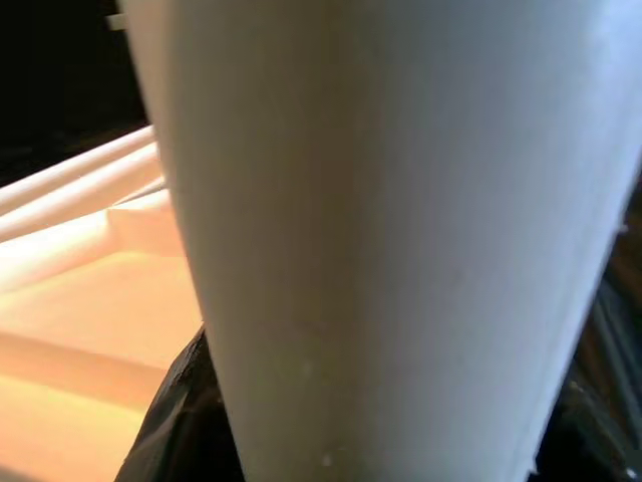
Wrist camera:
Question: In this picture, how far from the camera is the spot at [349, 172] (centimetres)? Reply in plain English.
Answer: 4.5cm or so.

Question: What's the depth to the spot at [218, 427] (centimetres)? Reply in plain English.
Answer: Roughly 6.1cm from the viewpoint.

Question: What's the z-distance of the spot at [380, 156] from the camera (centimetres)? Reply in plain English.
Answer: Somewhere near 4.4cm.

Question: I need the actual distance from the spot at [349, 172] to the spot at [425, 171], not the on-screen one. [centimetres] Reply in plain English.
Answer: It's about 0.8cm.

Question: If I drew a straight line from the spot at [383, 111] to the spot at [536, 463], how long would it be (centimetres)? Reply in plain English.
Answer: roughly 5.8cm

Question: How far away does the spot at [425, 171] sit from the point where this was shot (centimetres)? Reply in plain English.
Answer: Maybe 4.4cm.

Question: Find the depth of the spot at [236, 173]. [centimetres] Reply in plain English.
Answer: It's about 4.8cm away.

